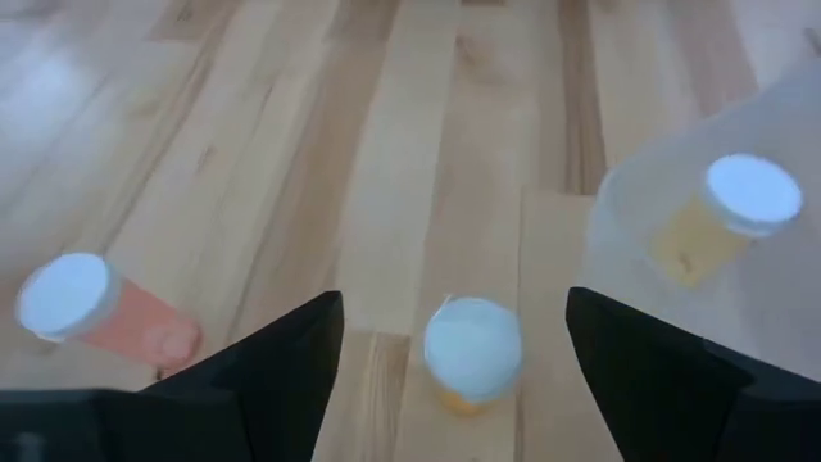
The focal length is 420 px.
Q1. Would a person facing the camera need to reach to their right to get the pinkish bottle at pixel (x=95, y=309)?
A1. yes

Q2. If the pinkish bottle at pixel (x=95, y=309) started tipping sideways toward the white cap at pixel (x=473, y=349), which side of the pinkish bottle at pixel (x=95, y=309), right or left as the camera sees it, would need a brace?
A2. right

